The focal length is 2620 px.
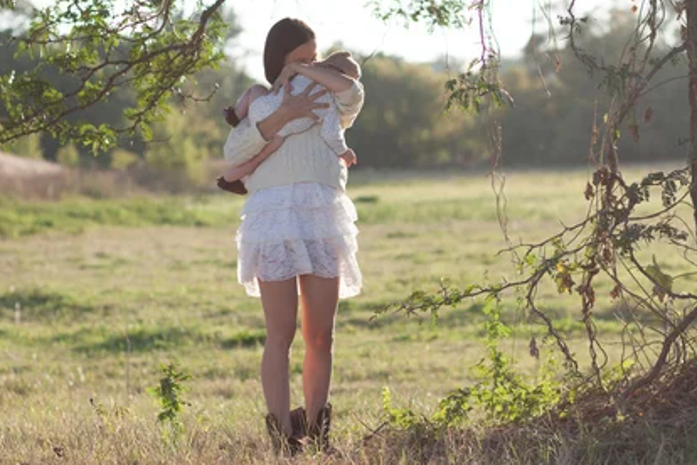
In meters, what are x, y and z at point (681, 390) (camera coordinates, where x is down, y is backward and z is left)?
(0.74, -12.26, -1.55)

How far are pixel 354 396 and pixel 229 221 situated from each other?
4368 cm

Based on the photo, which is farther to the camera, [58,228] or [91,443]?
[58,228]

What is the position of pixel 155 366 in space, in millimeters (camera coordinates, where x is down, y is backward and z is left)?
(1144, -22341, 1648)

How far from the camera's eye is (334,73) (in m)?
11.3

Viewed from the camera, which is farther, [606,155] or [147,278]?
[147,278]

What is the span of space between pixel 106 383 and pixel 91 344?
4207 millimetres

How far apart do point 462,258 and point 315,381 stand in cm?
2834

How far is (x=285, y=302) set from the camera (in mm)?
11256

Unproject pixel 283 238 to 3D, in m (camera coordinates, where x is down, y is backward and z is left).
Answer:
(0.02, -11.06, 0.27)

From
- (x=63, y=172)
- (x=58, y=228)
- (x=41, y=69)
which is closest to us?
(x=41, y=69)

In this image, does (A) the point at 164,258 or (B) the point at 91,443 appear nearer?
(B) the point at 91,443

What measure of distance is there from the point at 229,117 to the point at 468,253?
95.9 ft

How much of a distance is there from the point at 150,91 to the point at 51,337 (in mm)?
12223

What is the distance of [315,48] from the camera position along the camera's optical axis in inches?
461

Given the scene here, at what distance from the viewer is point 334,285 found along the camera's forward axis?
11243mm

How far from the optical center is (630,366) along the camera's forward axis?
1280cm

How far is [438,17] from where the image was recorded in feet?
44.9

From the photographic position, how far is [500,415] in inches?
484

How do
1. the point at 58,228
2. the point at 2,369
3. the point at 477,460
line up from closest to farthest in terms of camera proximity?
the point at 477,460, the point at 2,369, the point at 58,228

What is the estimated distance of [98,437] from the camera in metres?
12.3

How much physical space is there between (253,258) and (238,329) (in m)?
15.1

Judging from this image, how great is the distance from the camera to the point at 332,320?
11432 millimetres
